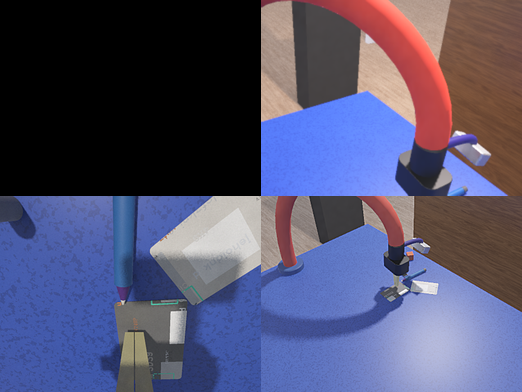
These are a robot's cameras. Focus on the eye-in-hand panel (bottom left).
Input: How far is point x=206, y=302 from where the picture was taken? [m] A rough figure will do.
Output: 0.13
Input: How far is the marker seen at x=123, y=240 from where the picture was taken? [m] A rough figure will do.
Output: 0.10
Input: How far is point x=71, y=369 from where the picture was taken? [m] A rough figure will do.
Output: 0.16
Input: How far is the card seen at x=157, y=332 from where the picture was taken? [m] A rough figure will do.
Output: 0.14
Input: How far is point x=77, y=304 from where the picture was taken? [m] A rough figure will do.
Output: 0.13
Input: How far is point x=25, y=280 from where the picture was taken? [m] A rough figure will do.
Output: 0.12
